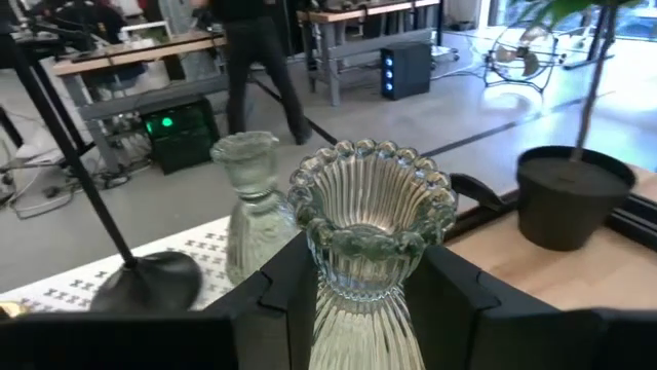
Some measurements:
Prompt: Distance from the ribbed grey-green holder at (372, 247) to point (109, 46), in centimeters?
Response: approx 302.4 centimeters

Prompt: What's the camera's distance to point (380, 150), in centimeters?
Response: Maybe 10.8 centimeters.

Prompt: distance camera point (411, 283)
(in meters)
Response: It's roughly 0.091 meters from the lens.

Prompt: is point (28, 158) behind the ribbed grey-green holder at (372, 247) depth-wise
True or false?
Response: True.

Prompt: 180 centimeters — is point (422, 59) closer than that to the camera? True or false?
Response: False.

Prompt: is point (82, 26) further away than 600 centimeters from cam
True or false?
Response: False.

